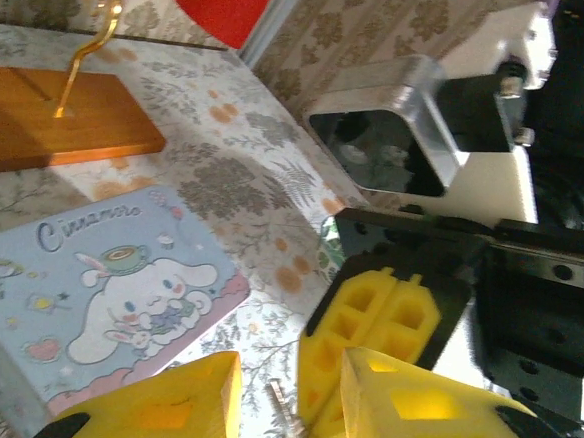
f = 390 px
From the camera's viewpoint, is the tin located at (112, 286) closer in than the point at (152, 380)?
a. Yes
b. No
b. No
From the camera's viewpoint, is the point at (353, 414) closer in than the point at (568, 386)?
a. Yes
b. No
a. Yes
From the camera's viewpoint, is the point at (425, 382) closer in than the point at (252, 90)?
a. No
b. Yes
b. Yes
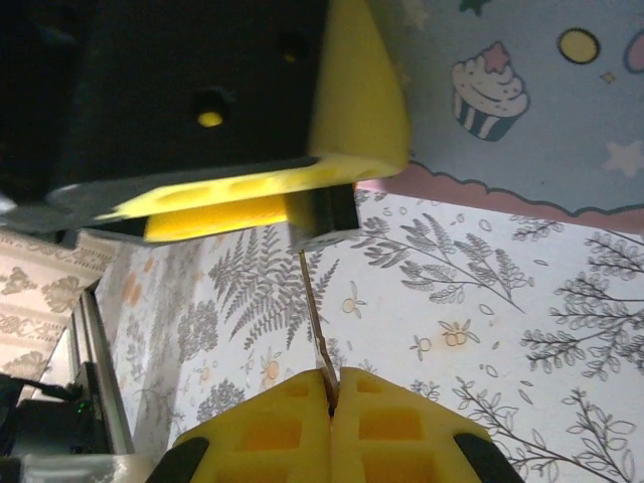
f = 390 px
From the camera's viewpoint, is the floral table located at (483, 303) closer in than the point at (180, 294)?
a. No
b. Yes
b. Yes
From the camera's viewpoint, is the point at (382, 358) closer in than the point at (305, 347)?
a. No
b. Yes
b. Yes
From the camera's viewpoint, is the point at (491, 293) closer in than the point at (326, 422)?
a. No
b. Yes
a. No
